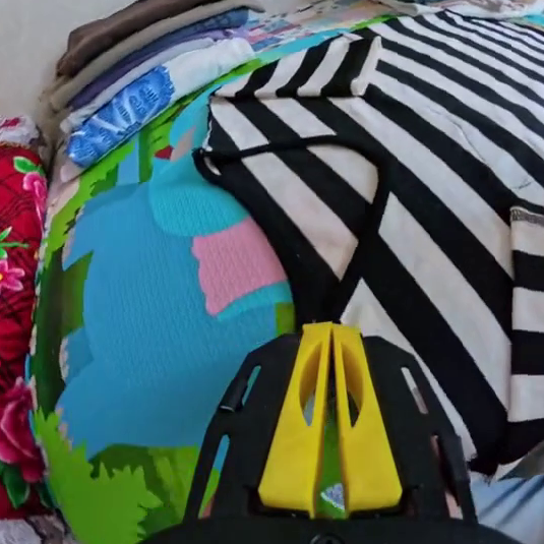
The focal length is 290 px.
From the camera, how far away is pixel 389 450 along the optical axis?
0.058 meters

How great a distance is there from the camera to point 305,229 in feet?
0.893

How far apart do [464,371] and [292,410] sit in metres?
0.167

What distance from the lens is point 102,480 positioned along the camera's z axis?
22.6 cm

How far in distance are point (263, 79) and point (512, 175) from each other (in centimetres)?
40.5

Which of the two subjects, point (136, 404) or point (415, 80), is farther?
point (415, 80)

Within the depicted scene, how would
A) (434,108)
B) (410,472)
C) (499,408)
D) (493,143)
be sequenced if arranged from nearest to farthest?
(410,472), (499,408), (493,143), (434,108)

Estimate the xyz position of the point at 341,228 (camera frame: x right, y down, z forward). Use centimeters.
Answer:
(6.2, -4.2, 25.9)

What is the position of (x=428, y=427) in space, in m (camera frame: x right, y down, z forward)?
(0.042, 0.042, 0.062)

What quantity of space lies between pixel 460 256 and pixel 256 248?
0.620ft

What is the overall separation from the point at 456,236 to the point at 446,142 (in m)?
0.128

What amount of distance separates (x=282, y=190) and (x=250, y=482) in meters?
0.286

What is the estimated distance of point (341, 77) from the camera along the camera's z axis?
0.385 m

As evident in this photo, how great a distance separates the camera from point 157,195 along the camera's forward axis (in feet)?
1.276

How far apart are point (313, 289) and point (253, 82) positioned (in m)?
0.401

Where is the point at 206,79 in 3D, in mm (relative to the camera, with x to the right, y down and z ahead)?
(-144, -379, 508)

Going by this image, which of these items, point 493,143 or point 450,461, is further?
point 493,143

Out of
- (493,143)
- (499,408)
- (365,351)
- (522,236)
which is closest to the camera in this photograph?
(365,351)

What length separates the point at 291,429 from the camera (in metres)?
0.071

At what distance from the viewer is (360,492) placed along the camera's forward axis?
5.0cm

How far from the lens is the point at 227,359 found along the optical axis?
242 mm

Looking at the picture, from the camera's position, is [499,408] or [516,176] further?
[516,176]

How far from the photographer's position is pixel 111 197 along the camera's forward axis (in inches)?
17.30
